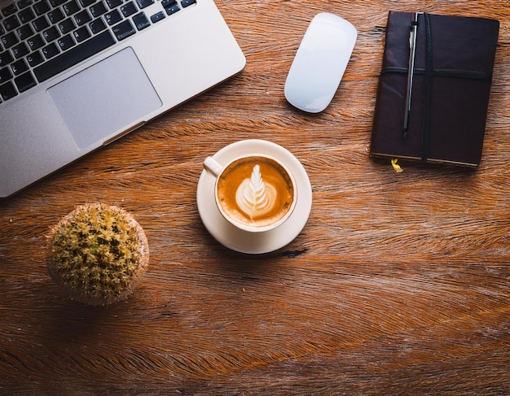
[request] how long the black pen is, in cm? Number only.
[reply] 14
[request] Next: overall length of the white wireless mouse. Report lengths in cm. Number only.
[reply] 11
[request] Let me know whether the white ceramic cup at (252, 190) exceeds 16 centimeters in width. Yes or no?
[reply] no
